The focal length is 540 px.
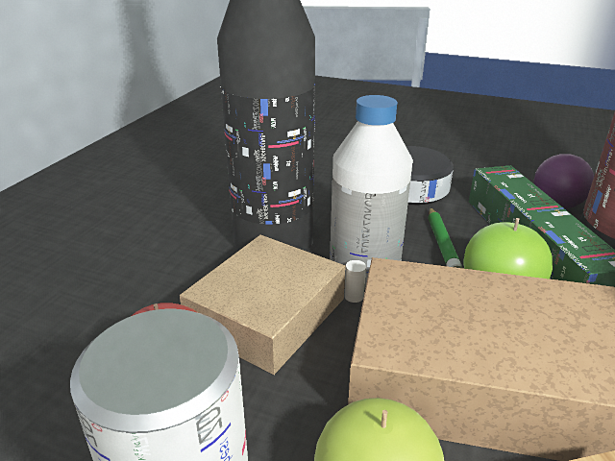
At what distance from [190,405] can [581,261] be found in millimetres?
337

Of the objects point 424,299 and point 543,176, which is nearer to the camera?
point 424,299

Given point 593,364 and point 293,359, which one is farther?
point 293,359

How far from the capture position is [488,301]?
35.5cm

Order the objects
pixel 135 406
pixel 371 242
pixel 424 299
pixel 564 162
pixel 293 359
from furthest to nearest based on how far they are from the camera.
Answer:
pixel 564 162 > pixel 371 242 > pixel 293 359 > pixel 424 299 > pixel 135 406

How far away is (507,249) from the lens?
0.401 meters

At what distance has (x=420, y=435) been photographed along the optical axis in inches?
10.26

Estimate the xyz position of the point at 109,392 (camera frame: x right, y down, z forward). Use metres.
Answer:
(-0.074, 0.060, 0.200)

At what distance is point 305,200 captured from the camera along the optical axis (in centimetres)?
46.5

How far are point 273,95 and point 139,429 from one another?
0.900 feet

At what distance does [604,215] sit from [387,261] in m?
0.198

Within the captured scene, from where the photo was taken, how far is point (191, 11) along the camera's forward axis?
0.858 metres

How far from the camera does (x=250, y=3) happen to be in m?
0.380

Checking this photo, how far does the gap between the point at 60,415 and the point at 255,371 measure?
0.126 m

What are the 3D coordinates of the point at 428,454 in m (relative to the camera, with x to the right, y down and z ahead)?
(0.057, 0.107, 0.255)

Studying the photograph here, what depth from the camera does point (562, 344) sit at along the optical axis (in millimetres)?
321

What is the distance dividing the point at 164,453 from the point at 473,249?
0.295 meters

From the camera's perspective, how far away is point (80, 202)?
0.574 m

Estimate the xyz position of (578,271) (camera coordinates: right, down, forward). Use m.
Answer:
(0.208, 0.031, 0.412)

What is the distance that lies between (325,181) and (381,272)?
0.254 m

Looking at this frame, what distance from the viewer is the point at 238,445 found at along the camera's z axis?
23.1 centimetres

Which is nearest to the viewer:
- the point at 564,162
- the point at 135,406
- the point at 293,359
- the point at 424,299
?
the point at 135,406

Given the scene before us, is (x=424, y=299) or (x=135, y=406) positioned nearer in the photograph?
(x=135, y=406)
